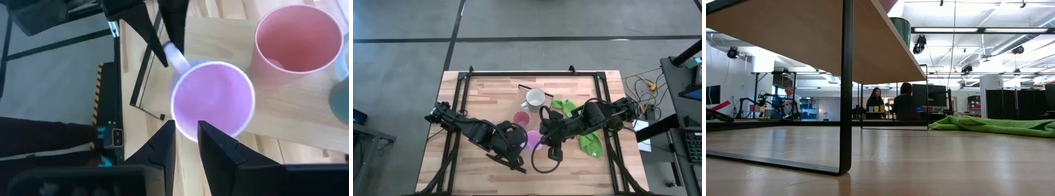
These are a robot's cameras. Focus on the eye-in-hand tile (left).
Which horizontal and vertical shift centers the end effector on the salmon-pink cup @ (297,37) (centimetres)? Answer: 13.5 centimetres to the right and 4.9 centimetres up
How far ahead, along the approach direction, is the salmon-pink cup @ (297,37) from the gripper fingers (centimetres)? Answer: ~12.4 centimetres
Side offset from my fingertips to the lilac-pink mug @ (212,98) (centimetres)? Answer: 3.7 centimetres to the right
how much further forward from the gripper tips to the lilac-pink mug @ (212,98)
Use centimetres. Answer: ~11.1 centimetres
